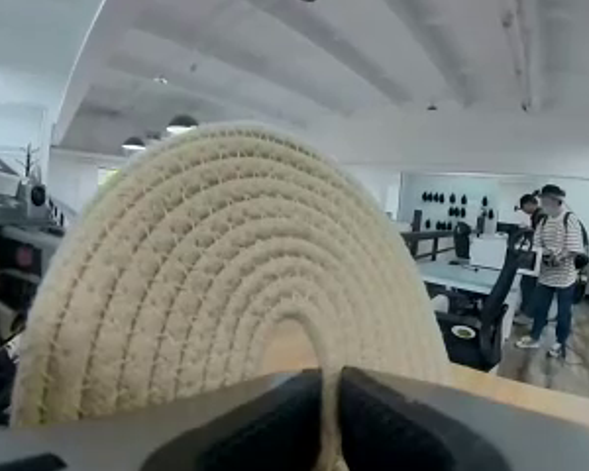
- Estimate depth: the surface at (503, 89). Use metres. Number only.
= 4.011
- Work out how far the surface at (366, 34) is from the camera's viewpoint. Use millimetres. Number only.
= 3640
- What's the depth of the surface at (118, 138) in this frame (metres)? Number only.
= 6.265
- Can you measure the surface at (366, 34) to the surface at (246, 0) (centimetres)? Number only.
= 173.0
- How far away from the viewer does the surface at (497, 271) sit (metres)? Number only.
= 2.121
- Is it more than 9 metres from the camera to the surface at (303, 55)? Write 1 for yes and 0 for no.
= 0
